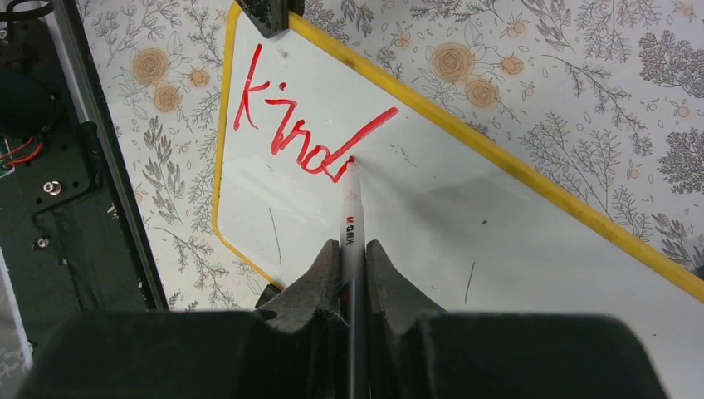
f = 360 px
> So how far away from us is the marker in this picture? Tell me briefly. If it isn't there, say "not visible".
About 14.9 centimetres.
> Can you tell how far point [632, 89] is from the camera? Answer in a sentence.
It's 32.5 centimetres away.
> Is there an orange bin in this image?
No
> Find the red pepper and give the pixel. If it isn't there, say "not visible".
not visible
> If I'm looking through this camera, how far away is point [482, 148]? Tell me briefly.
Estimated at 15.4 centimetres.
